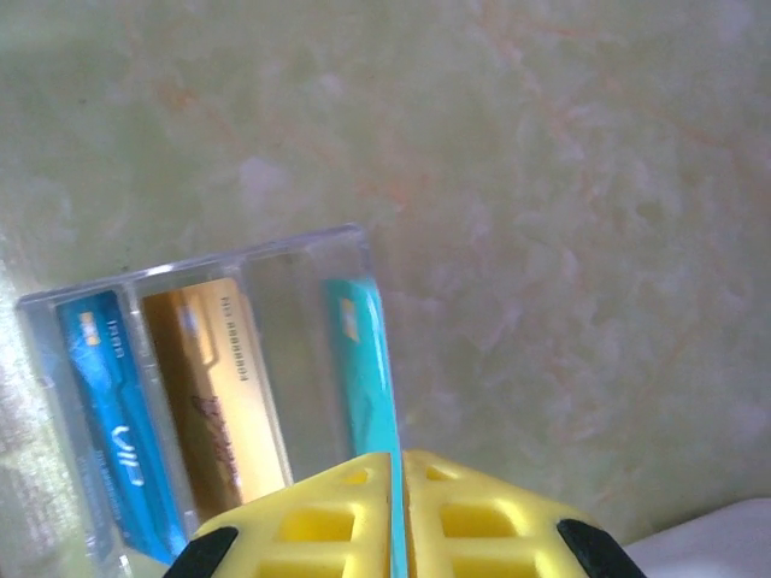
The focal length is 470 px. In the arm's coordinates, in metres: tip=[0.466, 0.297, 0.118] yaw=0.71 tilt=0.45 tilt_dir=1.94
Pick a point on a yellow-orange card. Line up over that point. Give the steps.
Yellow-orange card: at (217, 397)
Where the gripper would land: (359, 383)
Gap right in the image ≈ -0.046 m
Gap up in the image ≈ 0.004 m
Image right, in the arm's axes = (cos(yaw), sin(yaw)) = (cos(0.71), sin(0.71)) = (0.758, 0.652)
Image up, in the arm's axes = (-sin(yaw), cos(yaw)) = (-0.652, 0.758)
Move = gap right × image right + gap up × image up = -0.046 × (0.758, 0.652) + 0.004 × (-0.652, 0.758) = (-0.037, -0.027) m
New position = tip + move = (0.466, 0.297) + (-0.037, -0.027) = (0.429, 0.270) m
Length of the move = √((-0.037)² + (-0.027)²) = 0.046 m
Already lined up (within 0.02 m)? 0.046 ≥ 0.02, so no
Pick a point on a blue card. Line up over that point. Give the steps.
Blue card: at (113, 434)
Where the gripper would land: (359, 383)
Gap right in the image ≈ -0.084 m
Gap up in the image ≈ -0.011 m
Image right, in the arm's axes = (cos(yaw), sin(yaw)) = (cos(0.71), sin(0.71)) = (0.758, 0.652)
Image up, in the arm's axes = (-sin(yaw), cos(yaw)) = (-0.652, 0.758)
Move = gap right × image right + gap up × image up = -0.084 × (0.758, 0.652) + (-0.011) × (-0.652, 0.758) = (-0.057, -0.063) m
New position = tip + move = (0.466, 0.297) + (-0.057, -0.063) = (0.409, 0.234) m
Length of the move = √((-0.057)² + (-0.063)²) = 0.085 m
Already lined up (within 0.02 m)? 0.085 ≥ 0.02, so no
